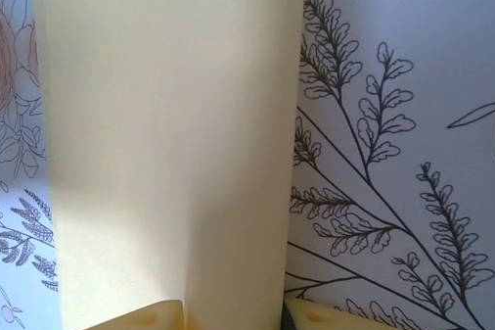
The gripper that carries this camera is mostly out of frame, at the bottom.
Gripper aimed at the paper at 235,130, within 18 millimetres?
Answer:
No.
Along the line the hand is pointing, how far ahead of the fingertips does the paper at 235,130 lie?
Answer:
~13 millimetres.
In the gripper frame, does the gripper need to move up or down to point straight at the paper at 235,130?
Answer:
Up.
